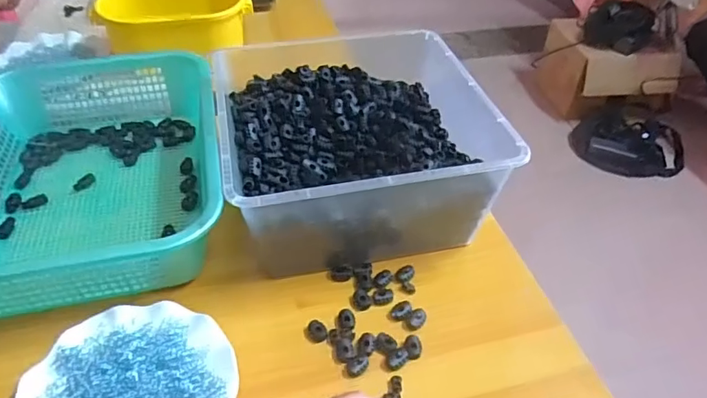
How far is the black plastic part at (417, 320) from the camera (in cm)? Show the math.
Edges: (415, 308), (415, 330)
Actual size ≈ 2.2 cm
Size in the image = 330 - 308 = 22 px
Focal length ≈ 520 px
Depth = focal length · actual size / size in the image = 520 · 2.2 / 22 = 52.0 cm
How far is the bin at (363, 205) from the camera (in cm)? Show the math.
Edges: (220, 153), (530, 153)
Actual size ≈ 37.5 cm
Size in the image = 530 - 220 = 310 px
Depth = focal length · actual size / size in the image = 520 · 37.5 / 310 = 62.9 cm
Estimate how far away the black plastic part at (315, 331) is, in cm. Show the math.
Edges: (316, 319), (316, 343)
Actual size ≈ 2.4 cm
Size in the image = 343 - 319 = 24 px
Depth = focal length · actual size / size in the image = 520 · 2.4 / 24 = 52.0 cm
